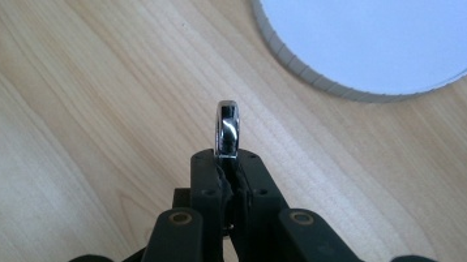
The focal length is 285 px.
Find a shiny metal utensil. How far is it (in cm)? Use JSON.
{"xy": [227, 129], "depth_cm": 10.0}
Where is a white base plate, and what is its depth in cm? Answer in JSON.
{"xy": [313, 77], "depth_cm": 18.2}
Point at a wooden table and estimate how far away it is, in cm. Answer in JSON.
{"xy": [54, 117], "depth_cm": 19.1}
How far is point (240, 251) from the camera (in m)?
0.084
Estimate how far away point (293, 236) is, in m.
0.065
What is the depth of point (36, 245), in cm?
18.4
